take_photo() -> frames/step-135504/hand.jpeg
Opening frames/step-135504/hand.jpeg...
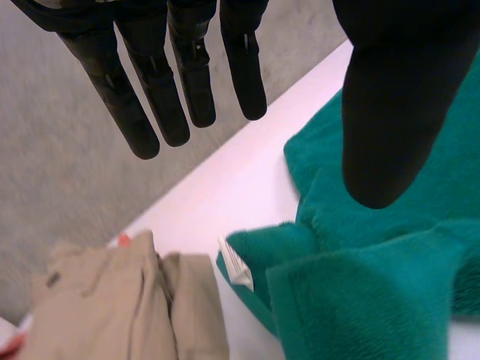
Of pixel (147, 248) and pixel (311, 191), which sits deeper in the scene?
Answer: pixel (311, 191)
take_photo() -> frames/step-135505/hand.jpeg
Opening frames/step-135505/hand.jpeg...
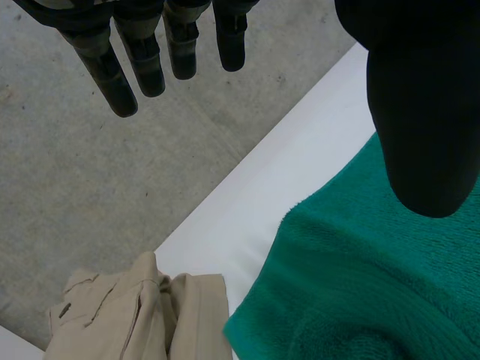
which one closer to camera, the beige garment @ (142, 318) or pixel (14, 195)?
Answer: beige garment @ (142, 318)
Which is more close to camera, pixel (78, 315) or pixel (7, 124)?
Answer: pixel (78, 315)
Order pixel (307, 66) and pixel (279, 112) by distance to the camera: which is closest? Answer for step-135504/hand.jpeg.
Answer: pixel (279, 112)
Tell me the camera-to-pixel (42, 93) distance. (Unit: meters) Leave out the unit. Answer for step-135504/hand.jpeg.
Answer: 0.540
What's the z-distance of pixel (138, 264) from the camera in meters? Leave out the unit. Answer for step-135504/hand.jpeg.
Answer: 0.292
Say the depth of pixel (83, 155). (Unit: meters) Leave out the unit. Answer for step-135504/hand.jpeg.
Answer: 0.591
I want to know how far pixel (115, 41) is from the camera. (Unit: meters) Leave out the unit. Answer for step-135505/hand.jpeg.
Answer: 0.585
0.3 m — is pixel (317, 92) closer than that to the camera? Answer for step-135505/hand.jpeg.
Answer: no
